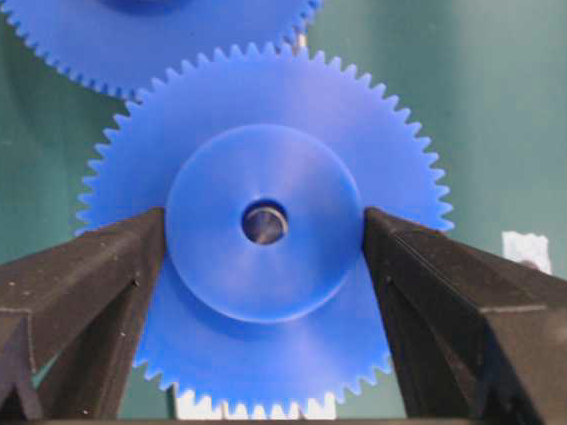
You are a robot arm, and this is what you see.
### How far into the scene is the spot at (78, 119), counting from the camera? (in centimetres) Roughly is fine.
25 cm

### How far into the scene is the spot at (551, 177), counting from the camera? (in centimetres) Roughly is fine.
24 cm

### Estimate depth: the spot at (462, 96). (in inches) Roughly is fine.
9 in

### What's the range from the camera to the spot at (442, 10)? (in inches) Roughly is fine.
9 in

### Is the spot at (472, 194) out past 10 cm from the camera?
Yes

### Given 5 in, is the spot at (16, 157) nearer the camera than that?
No

